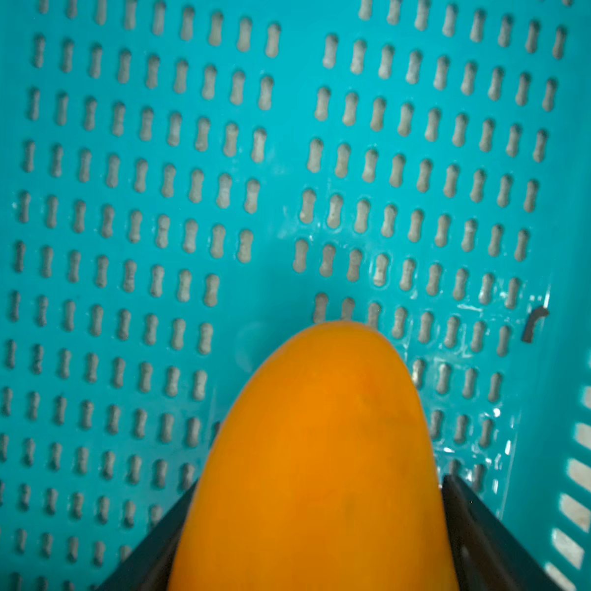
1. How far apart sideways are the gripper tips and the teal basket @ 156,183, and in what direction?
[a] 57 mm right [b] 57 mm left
b
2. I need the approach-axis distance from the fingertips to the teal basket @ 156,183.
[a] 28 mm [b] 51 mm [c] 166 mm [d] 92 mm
b
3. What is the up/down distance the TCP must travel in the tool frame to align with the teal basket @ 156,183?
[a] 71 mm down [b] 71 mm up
b
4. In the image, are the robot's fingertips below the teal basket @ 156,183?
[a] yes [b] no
a
